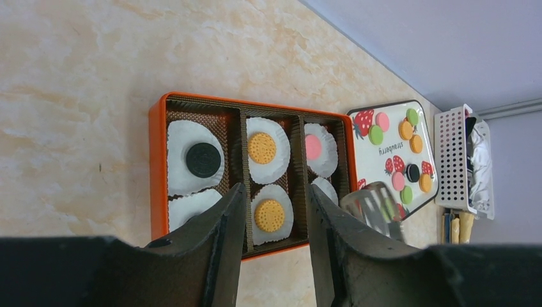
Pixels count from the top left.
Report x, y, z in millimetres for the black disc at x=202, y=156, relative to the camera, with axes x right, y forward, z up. (-95, 359, -4)
